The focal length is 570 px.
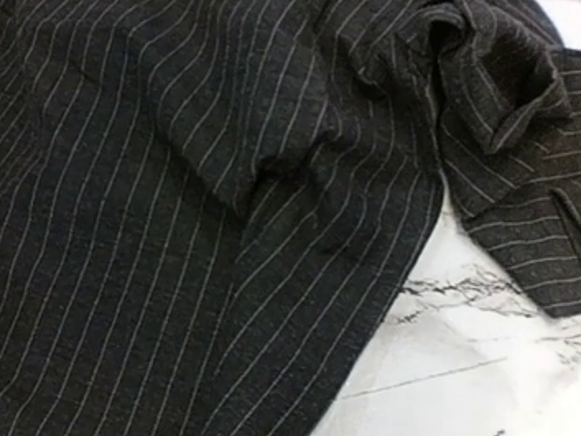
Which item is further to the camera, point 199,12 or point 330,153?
point 199,12

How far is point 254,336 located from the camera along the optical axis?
22.7cm

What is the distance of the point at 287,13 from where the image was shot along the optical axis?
276 millimetres

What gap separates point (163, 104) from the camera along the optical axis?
0.893ft

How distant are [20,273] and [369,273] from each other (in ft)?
0.546

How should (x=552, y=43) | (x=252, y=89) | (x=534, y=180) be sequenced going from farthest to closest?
(x=552, y=43)
(x=534, y=180)
(x=252, y=89)

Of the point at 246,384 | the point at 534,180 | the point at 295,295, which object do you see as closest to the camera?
the point at 246,384

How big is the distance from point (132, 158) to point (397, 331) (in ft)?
0.512

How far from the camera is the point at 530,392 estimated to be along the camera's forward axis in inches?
9.74

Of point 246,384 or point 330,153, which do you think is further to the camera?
point 330,153

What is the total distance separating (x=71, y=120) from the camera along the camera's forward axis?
27.9cm

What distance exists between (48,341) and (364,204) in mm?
161

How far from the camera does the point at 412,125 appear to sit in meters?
0.295

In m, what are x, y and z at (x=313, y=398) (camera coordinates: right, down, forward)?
(0.010, 0.073, 0.221)

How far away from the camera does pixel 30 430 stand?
0.726 feet

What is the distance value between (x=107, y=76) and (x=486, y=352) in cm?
24.0

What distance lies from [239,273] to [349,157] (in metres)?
0.075

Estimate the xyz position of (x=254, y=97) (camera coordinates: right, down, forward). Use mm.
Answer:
(-16, -56, 259)

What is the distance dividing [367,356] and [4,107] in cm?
24.5

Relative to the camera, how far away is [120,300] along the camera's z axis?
0.825 feet

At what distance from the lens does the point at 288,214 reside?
0.842ft

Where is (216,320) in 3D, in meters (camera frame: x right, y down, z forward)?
(-0.033, 0.046, 0.251)

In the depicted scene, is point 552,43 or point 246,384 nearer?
point 246,384
